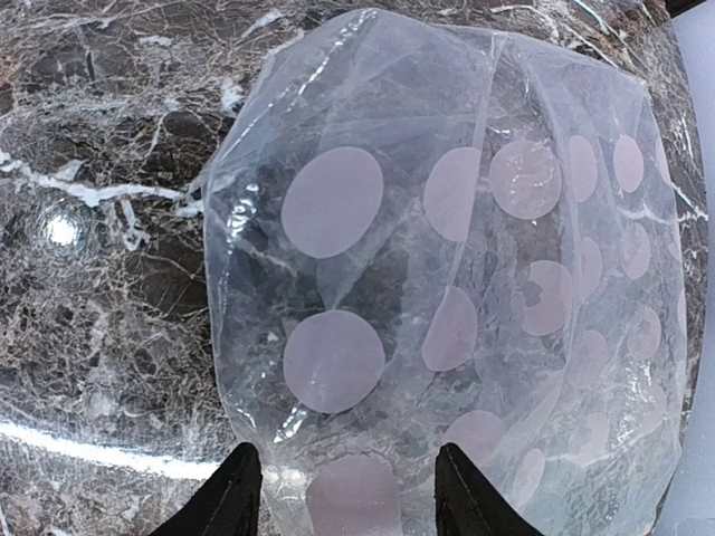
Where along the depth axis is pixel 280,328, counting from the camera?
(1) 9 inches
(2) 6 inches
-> 2
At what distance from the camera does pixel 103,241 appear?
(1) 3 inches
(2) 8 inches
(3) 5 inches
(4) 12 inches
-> 3
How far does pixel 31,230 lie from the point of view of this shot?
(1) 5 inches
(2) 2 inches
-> 1
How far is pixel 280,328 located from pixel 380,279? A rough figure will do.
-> 2 inches
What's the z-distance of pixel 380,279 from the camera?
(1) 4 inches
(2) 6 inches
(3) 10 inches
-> 2
